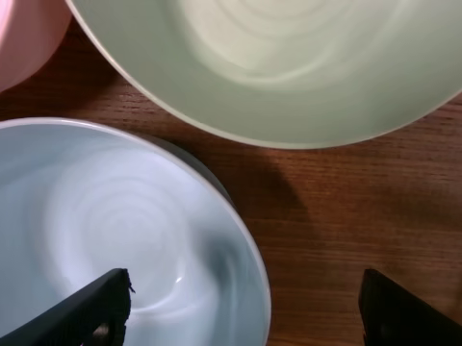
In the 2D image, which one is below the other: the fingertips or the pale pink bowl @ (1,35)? The fingertips.
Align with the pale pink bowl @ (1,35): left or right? left
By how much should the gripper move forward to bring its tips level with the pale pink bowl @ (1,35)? 1.1cm forward.
